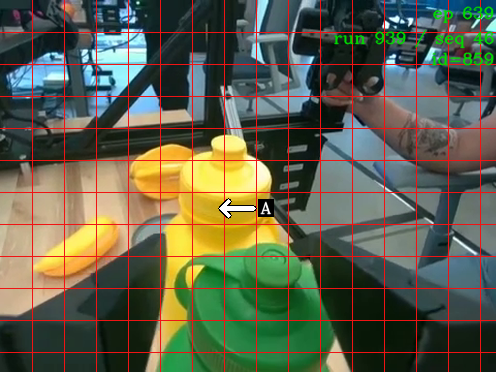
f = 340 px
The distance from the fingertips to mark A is 5cm.
